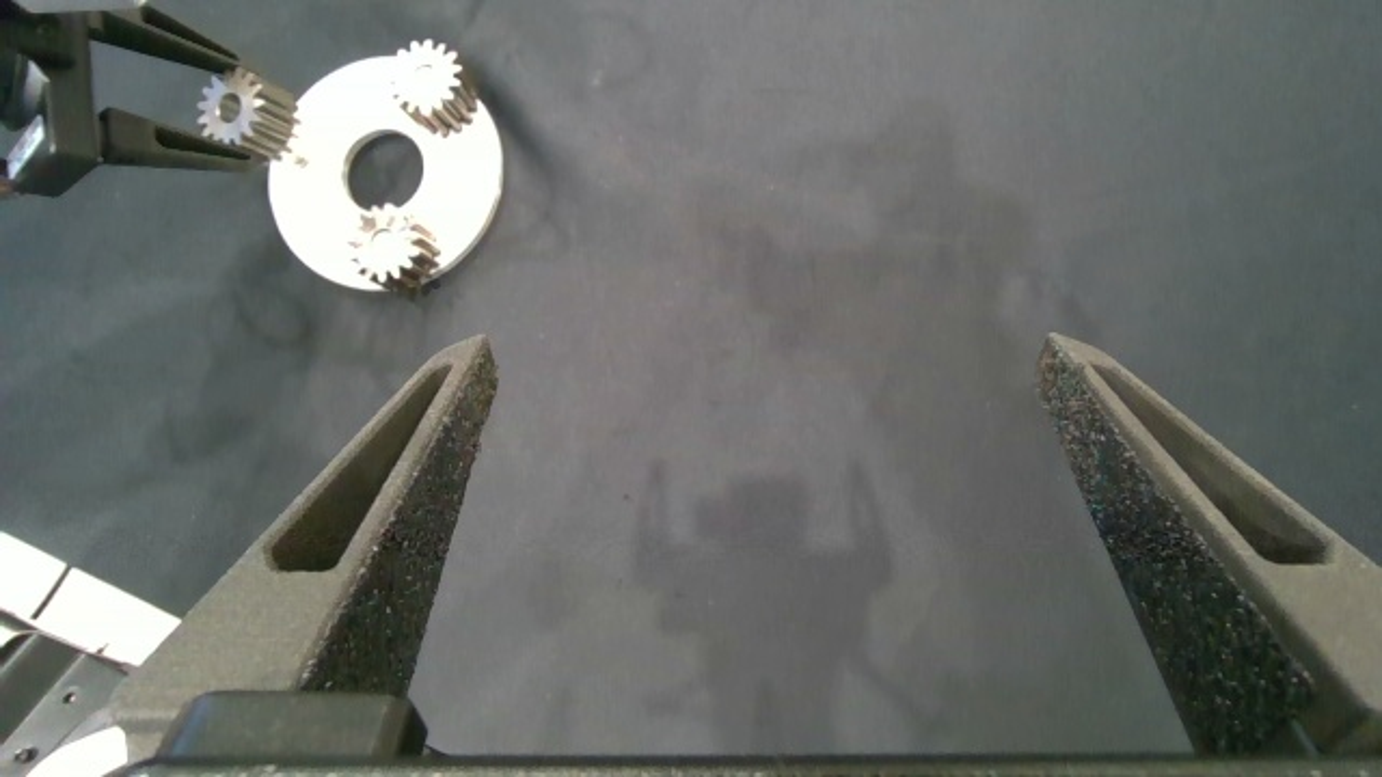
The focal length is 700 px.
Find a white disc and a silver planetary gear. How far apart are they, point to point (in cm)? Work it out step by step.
White disc: pixel (348, 108), depth ~ 40.1 cm
Silver planetary gear: pixel (396, 244), depth ~ 38.2 cm
Offset in the image plane ~ 9.0 cm
Depth offset = 40.1 - 38.2 = 1.9 cm
Total distance = sqrt(offset in the image plane**2 + depth offset**2) = sqrt(9.0**2 + 1.9**2) = 9.2 cm
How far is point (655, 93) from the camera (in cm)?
39.8
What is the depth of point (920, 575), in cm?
36.3
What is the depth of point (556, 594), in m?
0.377
